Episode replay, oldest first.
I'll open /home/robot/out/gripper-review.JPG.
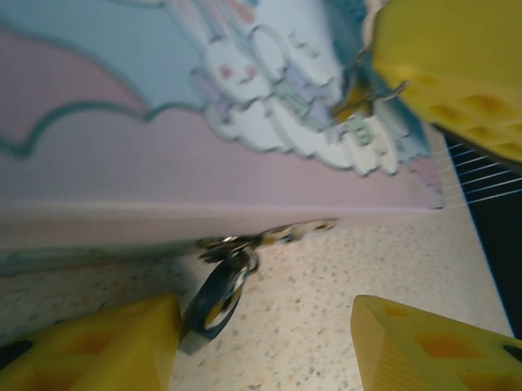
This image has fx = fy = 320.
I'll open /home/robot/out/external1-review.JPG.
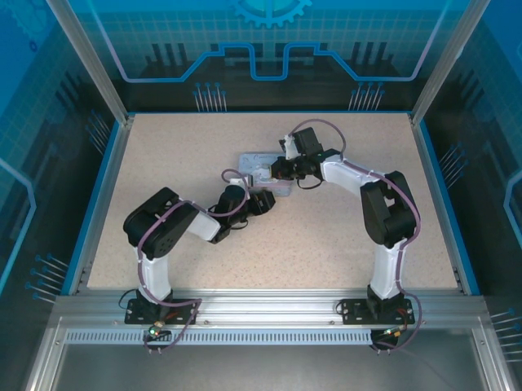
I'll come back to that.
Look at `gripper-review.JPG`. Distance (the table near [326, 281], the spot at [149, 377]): 12cm
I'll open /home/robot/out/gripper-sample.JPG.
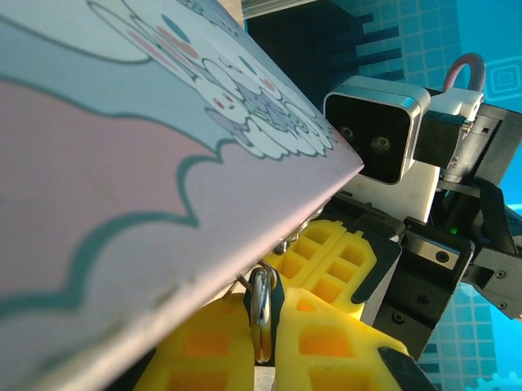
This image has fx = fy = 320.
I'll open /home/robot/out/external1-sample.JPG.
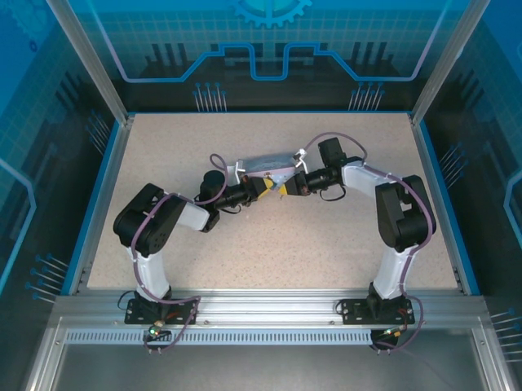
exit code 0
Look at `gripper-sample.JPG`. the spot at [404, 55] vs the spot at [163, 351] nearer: the spot at [163, 351]
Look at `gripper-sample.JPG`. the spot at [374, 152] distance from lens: 15cm
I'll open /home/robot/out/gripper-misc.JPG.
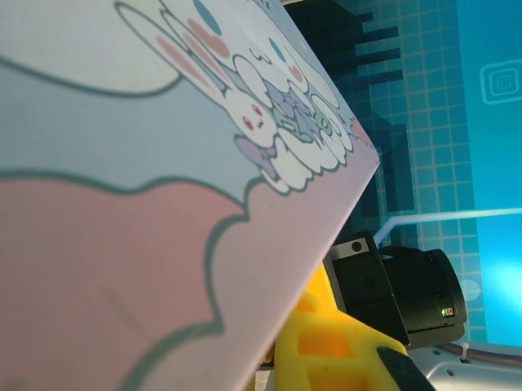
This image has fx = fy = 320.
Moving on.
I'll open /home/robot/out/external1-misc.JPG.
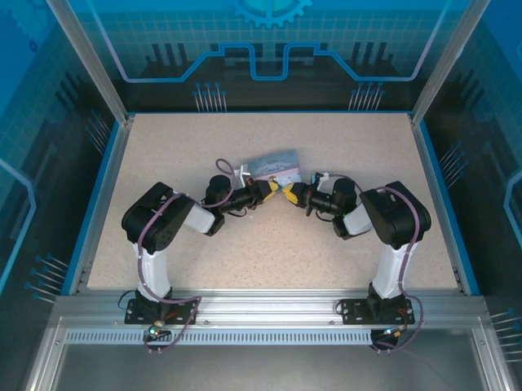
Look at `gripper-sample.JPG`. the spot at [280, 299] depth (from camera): 8cm
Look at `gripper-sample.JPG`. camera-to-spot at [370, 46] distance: 65cm
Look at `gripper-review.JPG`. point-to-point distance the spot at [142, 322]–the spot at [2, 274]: 4cm
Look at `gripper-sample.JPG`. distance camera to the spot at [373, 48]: 65cm
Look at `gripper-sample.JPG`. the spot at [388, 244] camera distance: 14cm
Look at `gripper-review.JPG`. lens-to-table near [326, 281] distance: 18cm
